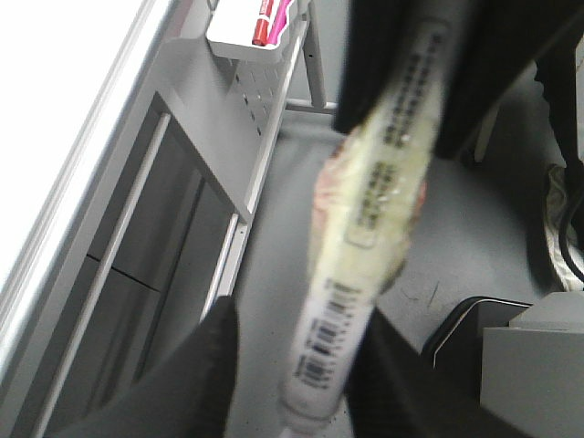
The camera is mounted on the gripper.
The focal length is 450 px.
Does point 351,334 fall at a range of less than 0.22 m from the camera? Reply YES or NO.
YES.
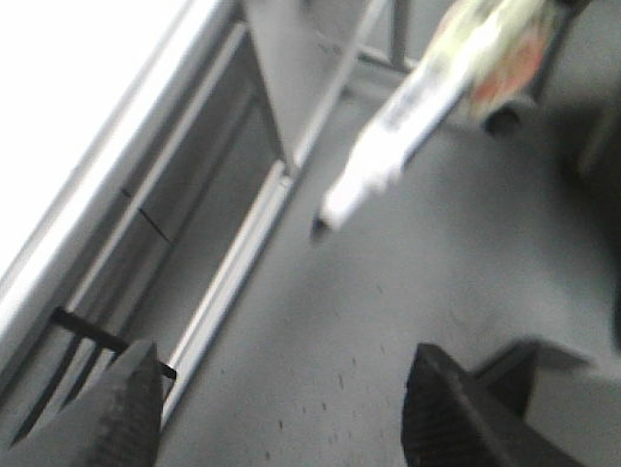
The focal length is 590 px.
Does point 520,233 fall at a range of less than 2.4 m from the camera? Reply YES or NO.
YES.
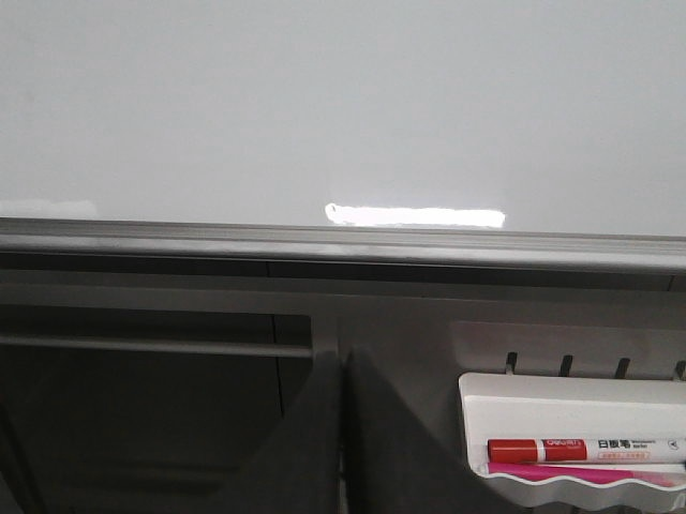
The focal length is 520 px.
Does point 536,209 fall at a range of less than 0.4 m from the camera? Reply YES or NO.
YES.
